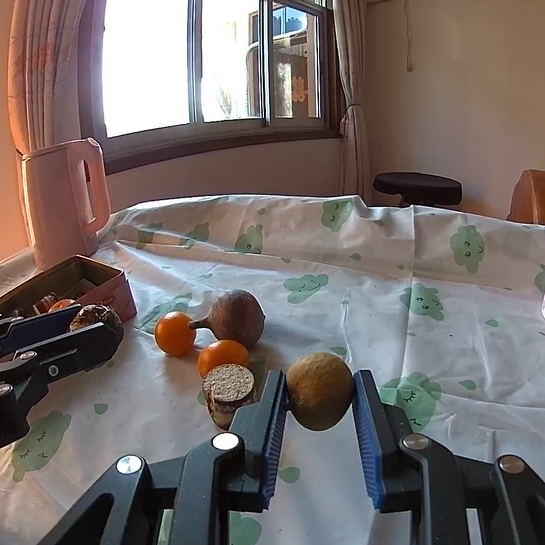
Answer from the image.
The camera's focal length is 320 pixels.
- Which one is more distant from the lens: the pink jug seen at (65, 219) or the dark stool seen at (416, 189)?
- the dark stool
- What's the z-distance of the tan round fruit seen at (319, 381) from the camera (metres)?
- around 0.106 m
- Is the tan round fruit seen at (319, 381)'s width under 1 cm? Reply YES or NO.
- NO
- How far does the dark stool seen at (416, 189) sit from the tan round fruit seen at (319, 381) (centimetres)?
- around 197.7 cm
